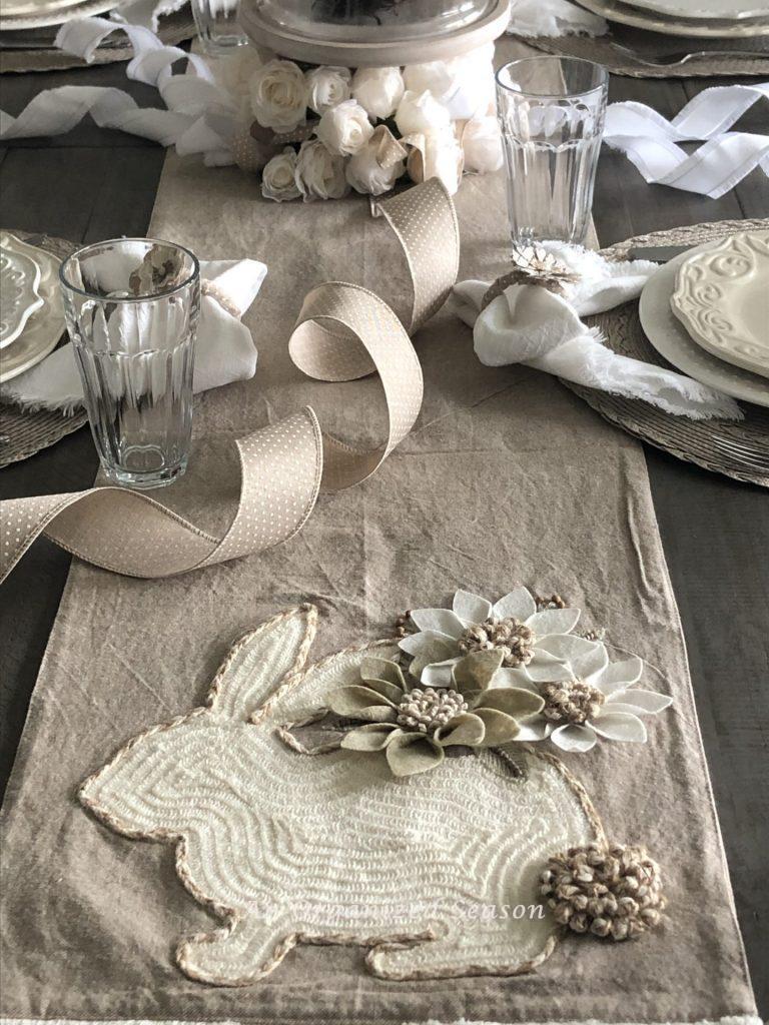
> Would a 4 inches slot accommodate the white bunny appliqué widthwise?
no
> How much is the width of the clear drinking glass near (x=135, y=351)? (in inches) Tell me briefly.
Approximately 2.9 inches.
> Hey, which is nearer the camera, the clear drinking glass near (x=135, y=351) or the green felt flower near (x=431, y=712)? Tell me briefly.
Going with the green felt flower.
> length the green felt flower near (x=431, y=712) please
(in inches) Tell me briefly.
About 4.3 inches, I think.
